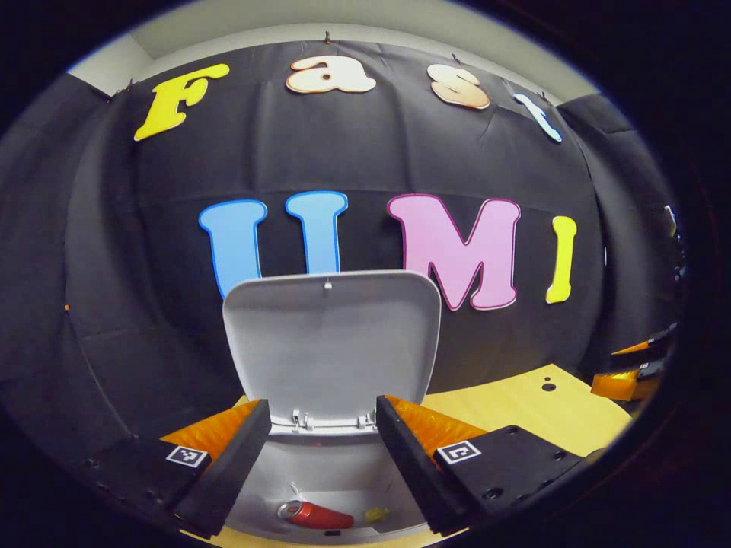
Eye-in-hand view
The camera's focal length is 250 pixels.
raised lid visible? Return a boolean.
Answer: true
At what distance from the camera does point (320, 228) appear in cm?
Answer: 46.7
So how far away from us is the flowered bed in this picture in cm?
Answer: can't see any flowered bed
